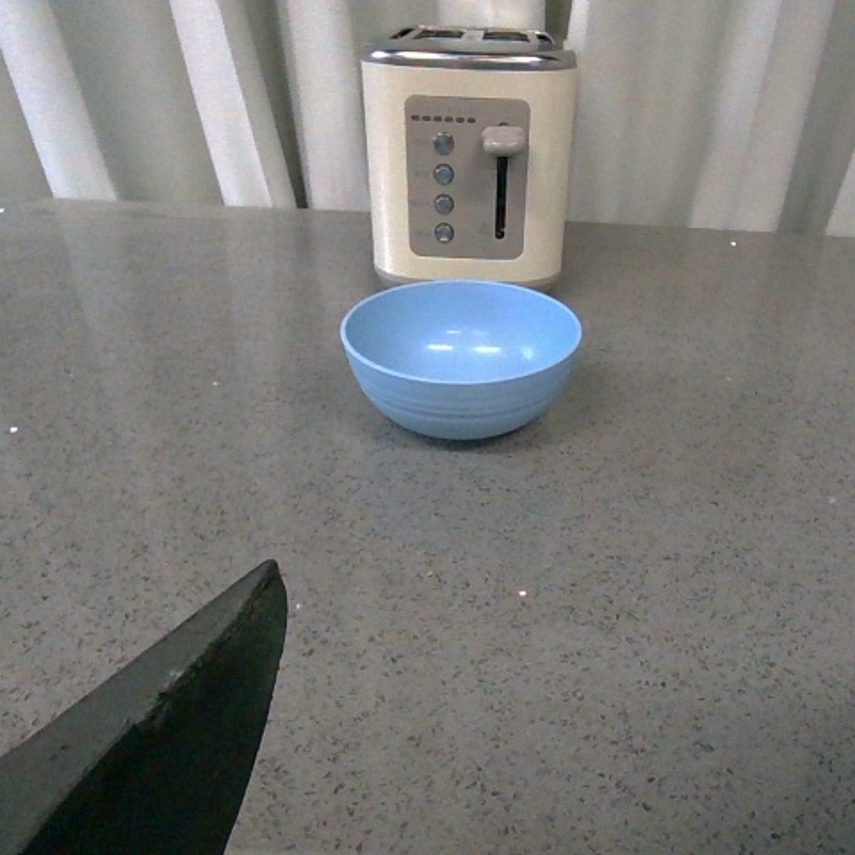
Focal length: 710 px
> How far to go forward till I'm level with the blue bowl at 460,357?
The blue bowl at 460,357: 36.1 cm.
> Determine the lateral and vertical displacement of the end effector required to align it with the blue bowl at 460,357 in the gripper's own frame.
It's 4.0 cm left and 12.2 cm down in the gripper's frame.
